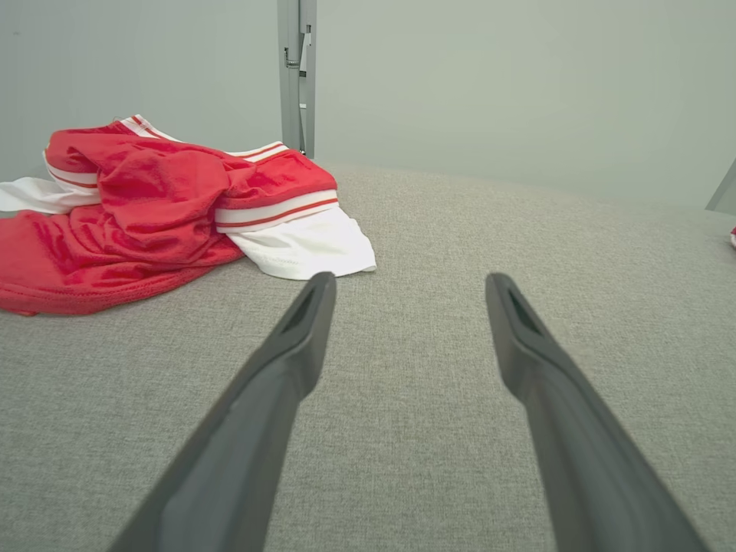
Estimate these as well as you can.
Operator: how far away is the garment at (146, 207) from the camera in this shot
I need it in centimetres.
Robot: roughly 26.6 centimetres
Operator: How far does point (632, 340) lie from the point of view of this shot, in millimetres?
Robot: roughly 255 millimetres
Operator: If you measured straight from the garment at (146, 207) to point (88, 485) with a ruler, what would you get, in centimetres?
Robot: roughly 17.0 centimetres
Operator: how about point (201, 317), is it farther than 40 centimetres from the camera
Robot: nope
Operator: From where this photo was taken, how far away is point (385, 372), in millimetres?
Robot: roughly 226 millimetres
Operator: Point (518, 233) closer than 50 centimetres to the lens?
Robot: yep
